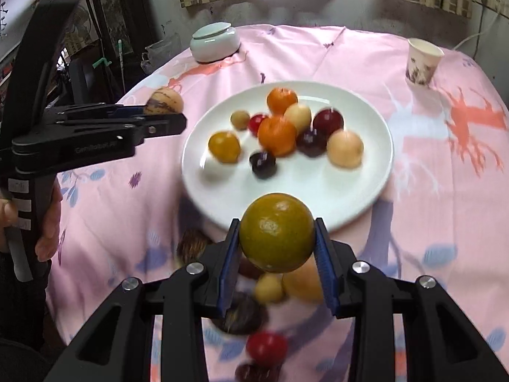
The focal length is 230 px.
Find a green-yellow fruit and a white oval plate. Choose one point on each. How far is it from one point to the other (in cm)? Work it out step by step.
Green-yellow fruit: pixel (276, 230), depth ≈ 9.6 cm
White oval plate: pixel (336, 195), depth ≈ 23.3 cm
Difference across the image ≈ 6.1 cm
Depth difference = 23.3 − 9.6 = 13.7 cm
Straight-line distance = √(difference across the image² + depth difference²) = √(6.1² + 13.7²) = 15.0 cm
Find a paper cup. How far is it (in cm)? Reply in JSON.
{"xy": [426, 56], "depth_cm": 29.7}
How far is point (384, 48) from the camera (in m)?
0.468
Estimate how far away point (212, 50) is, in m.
0.507
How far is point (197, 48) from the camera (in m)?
0.505
